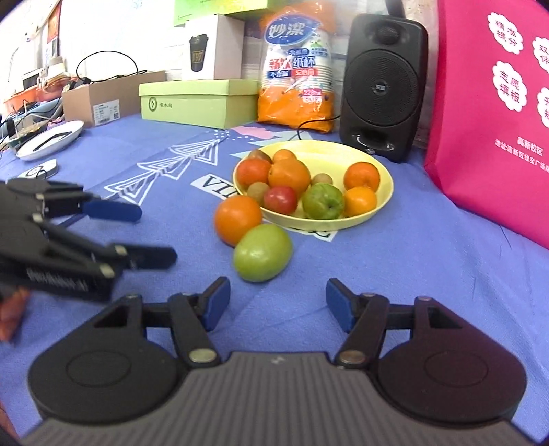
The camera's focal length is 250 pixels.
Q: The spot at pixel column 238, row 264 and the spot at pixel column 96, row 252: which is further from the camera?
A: The spot at pixel column 238, row 264.
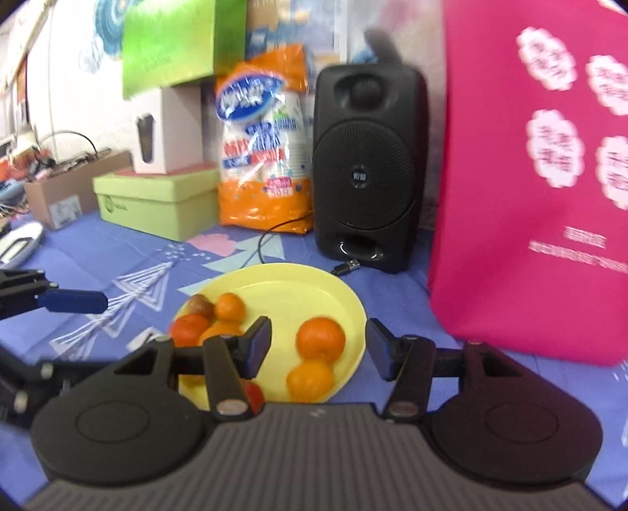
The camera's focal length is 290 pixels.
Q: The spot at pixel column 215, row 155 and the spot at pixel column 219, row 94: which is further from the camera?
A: The spot at pixel column 215, row 155.
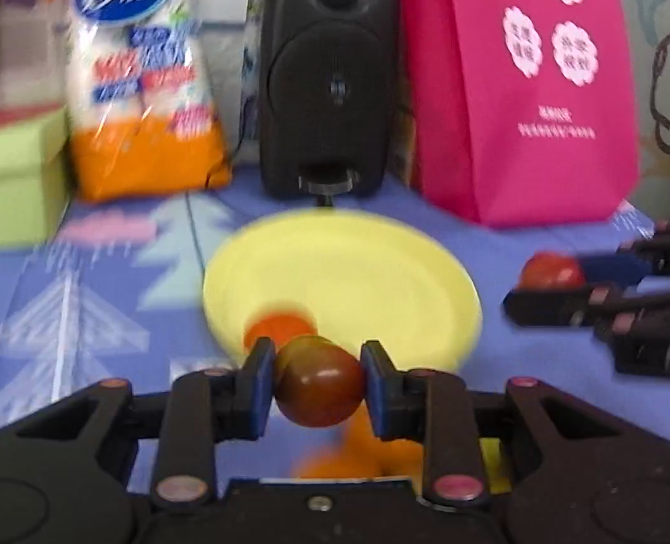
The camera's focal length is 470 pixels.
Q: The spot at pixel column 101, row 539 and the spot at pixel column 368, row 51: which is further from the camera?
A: The spot at pixel column 368, row 51.
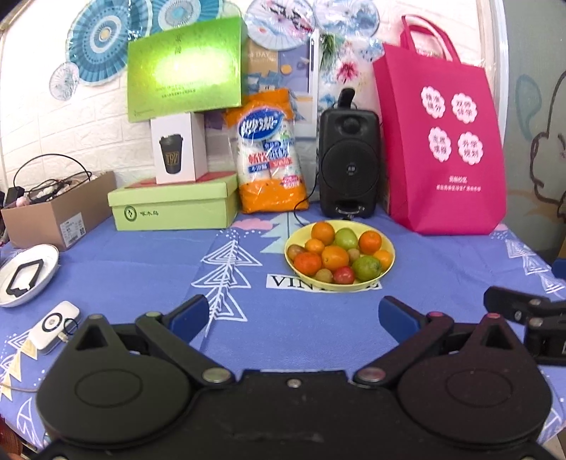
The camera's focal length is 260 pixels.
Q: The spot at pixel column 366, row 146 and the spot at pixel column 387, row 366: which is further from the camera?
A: The spot at pixel column 366, row 146.
